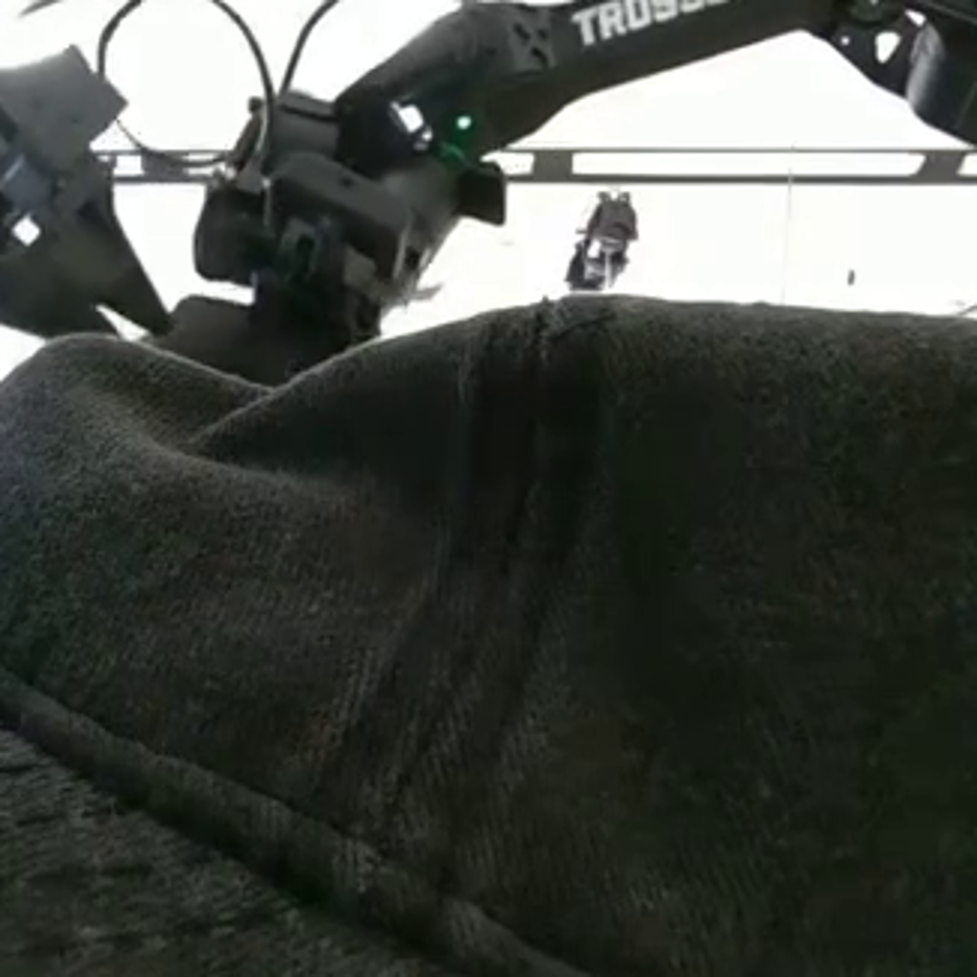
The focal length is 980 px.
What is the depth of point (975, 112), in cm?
46.0
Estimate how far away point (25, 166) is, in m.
0.370
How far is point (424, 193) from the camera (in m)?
0.513
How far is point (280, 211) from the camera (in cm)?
44.6
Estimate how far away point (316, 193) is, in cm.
41.5
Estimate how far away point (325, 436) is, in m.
0.563
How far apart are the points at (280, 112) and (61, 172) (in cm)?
22.2
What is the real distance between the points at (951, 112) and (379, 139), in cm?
29.1
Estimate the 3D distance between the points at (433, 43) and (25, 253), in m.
0.239
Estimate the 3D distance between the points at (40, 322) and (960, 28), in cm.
44.1
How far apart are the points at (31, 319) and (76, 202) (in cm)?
8.8
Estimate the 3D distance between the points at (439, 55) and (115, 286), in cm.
21.1
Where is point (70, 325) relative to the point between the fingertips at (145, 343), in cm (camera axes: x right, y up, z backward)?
-3.8, 1.0, -0.3
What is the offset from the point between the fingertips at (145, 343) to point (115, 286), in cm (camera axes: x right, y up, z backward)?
-0.3, 1.7, 4.4
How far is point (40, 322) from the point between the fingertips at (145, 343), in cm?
5.1
